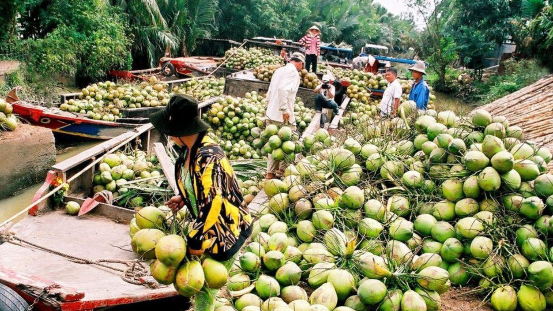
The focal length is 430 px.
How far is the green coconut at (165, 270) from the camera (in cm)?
200.6
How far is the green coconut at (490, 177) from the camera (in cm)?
285.0
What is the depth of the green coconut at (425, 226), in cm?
298.0
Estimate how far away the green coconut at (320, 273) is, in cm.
258.6
